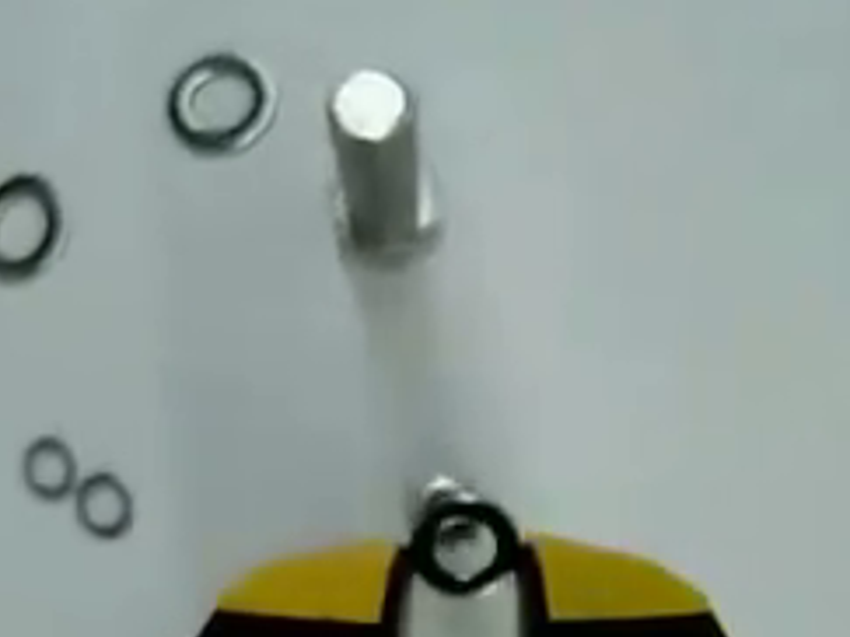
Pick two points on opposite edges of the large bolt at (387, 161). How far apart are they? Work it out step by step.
Physical size ≈ 1.9 cm
Edge pixels: (339, 170), (421, 155)
Size in the image = √((421 - 339)² + (170 - 155)²) = 83 px
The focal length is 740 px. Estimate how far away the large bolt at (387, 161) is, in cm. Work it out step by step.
Depth = focal length × physical size / size in the image = 740 × 1.9 / 83 = 16.9 cm
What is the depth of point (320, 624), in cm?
7.9
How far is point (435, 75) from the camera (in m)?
0.23
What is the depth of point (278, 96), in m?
0.23
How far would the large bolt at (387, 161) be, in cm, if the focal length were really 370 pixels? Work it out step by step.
Depth = focal length × physical size / size in the image = 370 × 1.9 / 83 = 8.5 cm
